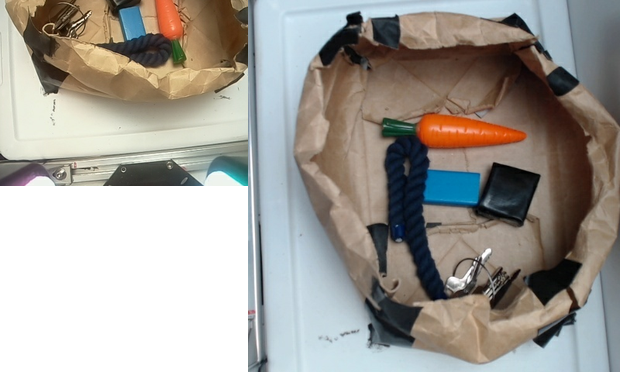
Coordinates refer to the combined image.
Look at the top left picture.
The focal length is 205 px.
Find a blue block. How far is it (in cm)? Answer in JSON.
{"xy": [133, 22], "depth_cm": 27.5}
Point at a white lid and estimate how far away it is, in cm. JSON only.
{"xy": [139, 119], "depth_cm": 28.0}
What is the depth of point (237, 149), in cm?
27.6
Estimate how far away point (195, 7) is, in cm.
28.7
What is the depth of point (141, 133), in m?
0.278
